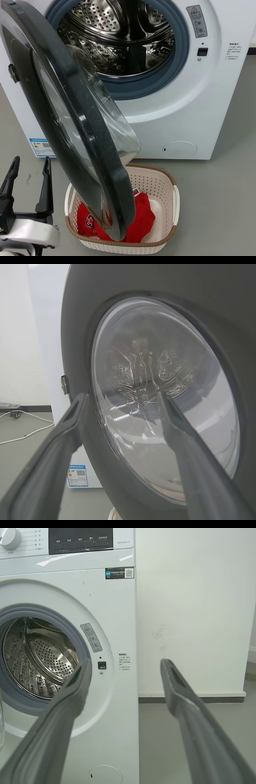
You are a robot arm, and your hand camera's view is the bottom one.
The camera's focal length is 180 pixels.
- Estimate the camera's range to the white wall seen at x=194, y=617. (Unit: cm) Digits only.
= 100.3
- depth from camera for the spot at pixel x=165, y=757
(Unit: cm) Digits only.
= 75.6
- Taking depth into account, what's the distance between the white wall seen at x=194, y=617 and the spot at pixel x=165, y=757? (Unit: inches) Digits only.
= 28.9
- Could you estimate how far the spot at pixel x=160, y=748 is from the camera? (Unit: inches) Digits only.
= 31.8
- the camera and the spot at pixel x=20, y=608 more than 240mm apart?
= Yes
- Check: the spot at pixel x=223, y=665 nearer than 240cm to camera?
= Yes
